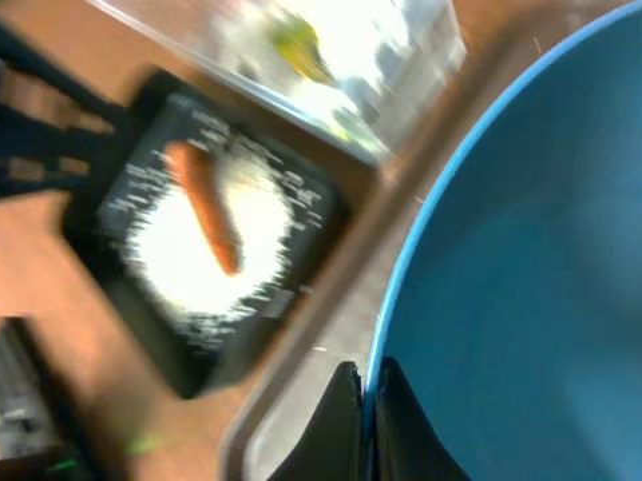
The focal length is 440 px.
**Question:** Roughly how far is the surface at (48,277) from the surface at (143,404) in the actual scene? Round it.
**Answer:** approx 21 cm

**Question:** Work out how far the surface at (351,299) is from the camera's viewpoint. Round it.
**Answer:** Around 30 cm.

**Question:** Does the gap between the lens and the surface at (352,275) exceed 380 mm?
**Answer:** No

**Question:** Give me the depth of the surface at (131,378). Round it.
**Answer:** Estimated at 39 cm.

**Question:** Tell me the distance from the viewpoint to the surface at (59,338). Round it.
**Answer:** 45 cm.

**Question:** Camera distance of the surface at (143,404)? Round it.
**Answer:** Maybe 37 cm.

